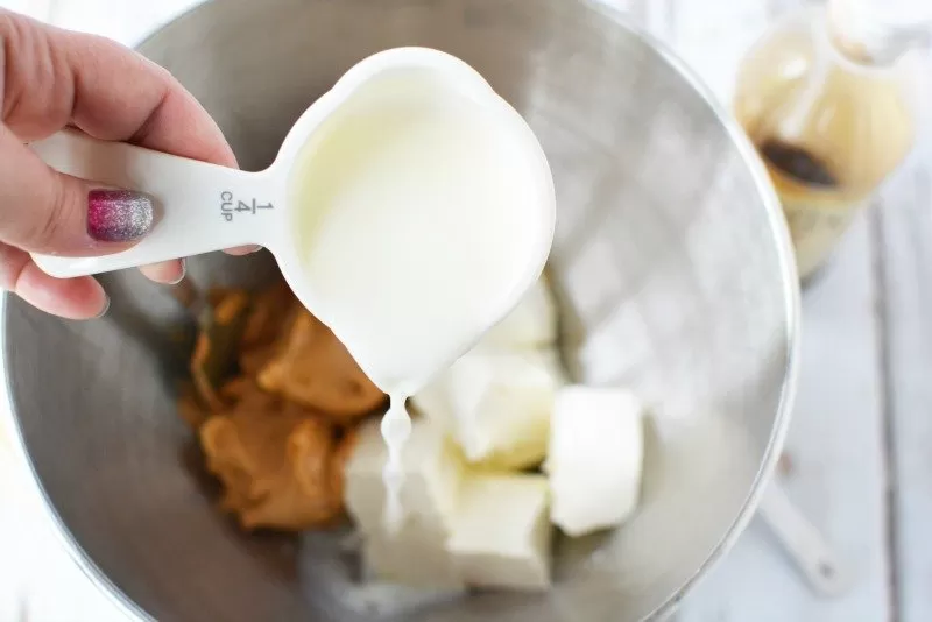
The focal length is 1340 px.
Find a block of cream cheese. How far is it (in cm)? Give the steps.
Pixel: (594, 458)
Edges: (587, 532), (601, 388)
Apparent size = √((601 - 587)² + (532 - 388)²) = 145 px
Real size ≈ 4.3 cm
Depth = focal length × real size / apparent size = 1340 × 4.3 / 145 = 39.7 cm
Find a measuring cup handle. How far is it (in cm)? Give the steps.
Pixel: (175, 199)
Edges: (30, 146), (277, 216)
Apparent size = √((277 - 30)² + (216 - 146)²) = 257 px
Real size ≈ 5.7 cm
Depth = focal length × real size / apparent size = 1340 × 5.7 / 257 = 29.7 cm
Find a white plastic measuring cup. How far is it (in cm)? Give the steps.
Pixel: (274, 216)
Edges: (32, 146), (549, 234)
Apparent size = √((549 - 32)² + (234 - 146)²) = 524 px
Real size ≈ 11.8 cm
Depth = focal length × real size / apparent size = 1340 × 11.8 / 524 = 30.2 cm
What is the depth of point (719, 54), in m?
0.476
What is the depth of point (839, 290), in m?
0.454
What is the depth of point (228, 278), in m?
0.427
